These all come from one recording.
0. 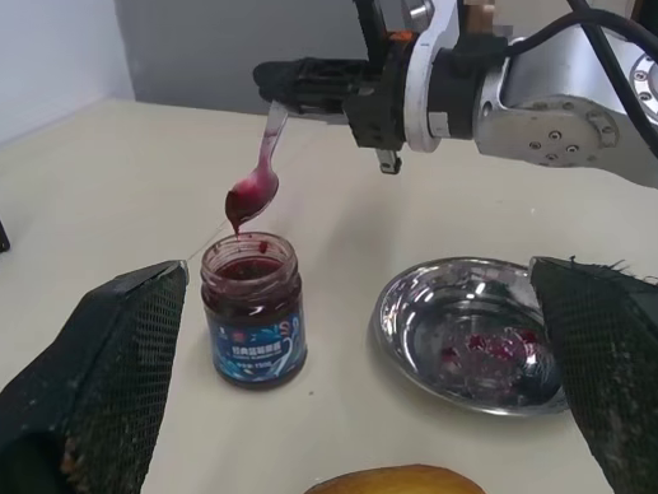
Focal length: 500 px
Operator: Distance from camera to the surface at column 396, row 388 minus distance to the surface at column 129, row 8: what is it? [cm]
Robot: -53.4
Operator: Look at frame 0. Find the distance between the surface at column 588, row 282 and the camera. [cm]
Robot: 8.2
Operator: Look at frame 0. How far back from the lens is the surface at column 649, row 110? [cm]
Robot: 21.3
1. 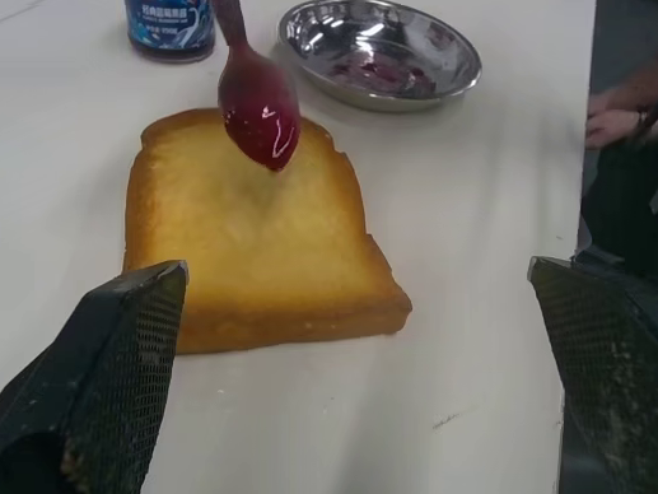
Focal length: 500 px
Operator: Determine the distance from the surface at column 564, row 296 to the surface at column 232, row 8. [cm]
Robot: 12.9
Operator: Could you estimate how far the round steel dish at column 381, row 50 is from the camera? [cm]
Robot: 35.9
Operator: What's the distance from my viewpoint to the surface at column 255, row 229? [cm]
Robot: 20.7
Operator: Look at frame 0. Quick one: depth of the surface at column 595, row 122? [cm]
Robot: 22.3
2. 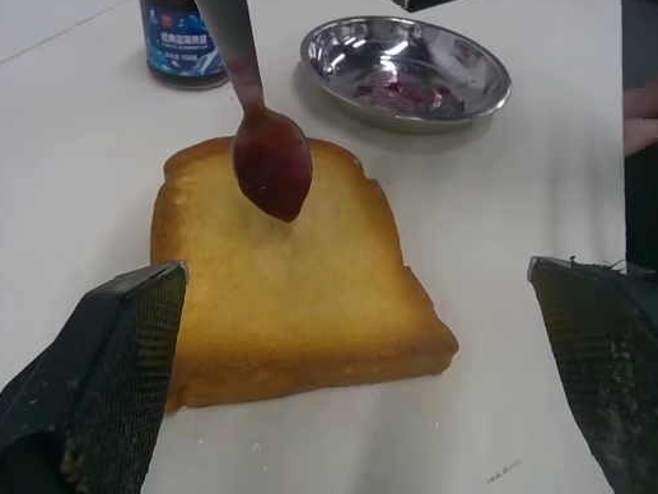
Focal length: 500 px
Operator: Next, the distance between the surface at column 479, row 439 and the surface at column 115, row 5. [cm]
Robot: 39.7
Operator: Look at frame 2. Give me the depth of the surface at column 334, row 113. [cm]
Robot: 31.2
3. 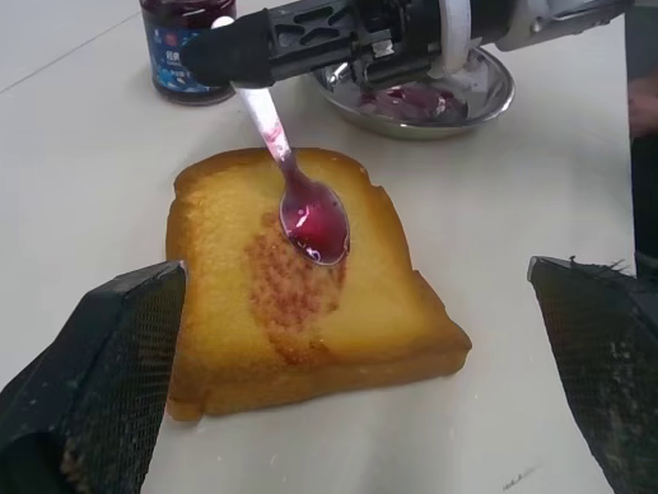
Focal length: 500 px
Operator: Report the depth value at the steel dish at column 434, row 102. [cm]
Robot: 33.3
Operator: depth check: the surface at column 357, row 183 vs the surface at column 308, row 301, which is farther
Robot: surface at column 357, row 183
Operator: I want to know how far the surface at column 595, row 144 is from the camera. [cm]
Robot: 32.5
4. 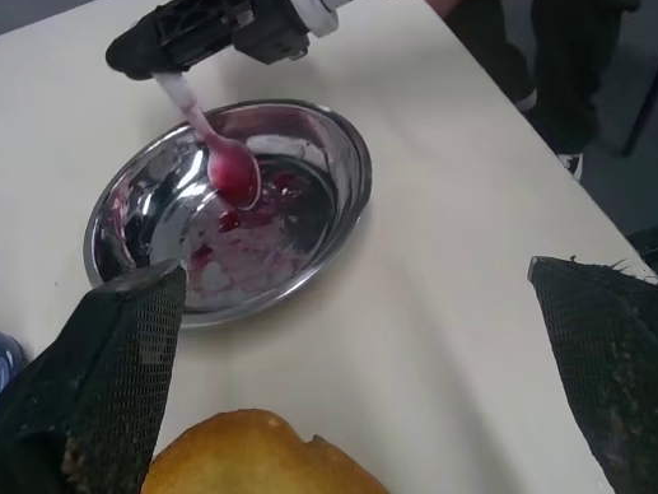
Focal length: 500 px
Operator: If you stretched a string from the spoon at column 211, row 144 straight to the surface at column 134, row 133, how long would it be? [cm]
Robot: 9.9
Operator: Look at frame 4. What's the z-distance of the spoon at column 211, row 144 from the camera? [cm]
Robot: 24.7
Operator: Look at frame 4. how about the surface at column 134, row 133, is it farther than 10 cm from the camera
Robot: Yes.
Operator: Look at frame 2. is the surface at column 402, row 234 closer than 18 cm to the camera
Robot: No.
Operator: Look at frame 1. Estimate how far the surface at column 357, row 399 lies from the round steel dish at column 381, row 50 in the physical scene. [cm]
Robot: 26.3
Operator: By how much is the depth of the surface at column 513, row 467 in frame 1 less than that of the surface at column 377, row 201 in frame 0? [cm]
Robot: 29.6
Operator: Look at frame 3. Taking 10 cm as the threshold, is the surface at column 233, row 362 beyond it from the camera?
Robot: Yes.
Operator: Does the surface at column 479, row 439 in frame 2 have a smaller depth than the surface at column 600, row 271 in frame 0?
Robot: No.
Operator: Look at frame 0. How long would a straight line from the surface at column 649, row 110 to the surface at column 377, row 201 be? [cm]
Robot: 28.2
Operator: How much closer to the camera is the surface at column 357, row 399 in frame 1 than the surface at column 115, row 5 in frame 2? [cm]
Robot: 19.0
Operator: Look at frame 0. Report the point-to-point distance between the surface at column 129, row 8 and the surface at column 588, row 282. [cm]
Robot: 93.0
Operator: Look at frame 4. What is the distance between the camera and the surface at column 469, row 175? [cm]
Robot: 23.1
